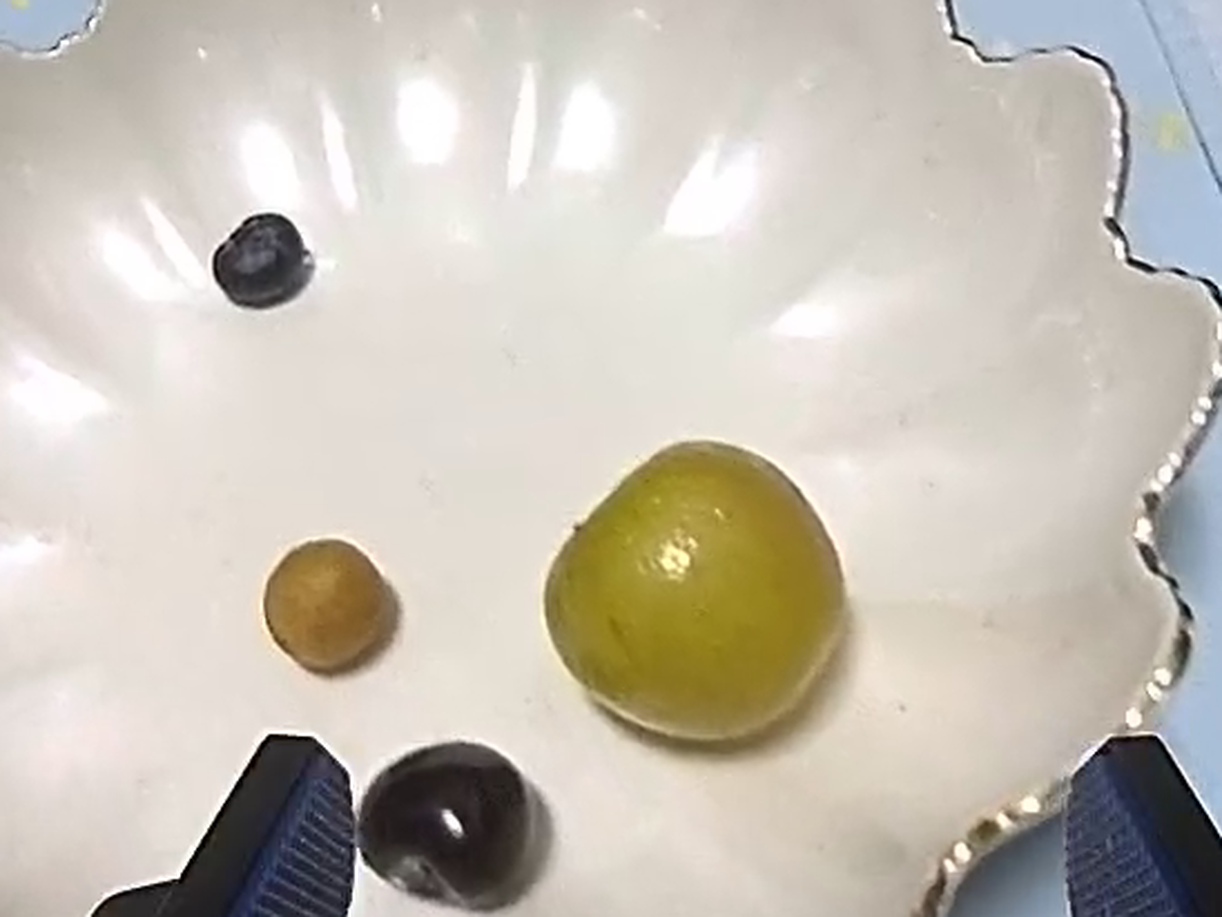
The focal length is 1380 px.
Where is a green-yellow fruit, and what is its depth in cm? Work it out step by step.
Location: (694, 605)
Opposite edges: (604, 704), (802, 495)
Size in pixels = sqrt((802 - 604)^2 + (704 - 495)^2) = 288 px
True size: about 4.6 cm
Distance = focal length * true size / size in pixels = 1380 * 4.6 / 288 = 22.0 cm
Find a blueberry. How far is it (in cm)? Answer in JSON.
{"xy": [447, 826], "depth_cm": 20.4}
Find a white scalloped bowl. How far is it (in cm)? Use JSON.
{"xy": [621, 172], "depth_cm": 31.3}
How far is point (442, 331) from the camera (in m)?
0.301
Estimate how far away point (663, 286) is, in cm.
30.3
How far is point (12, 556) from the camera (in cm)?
26.1
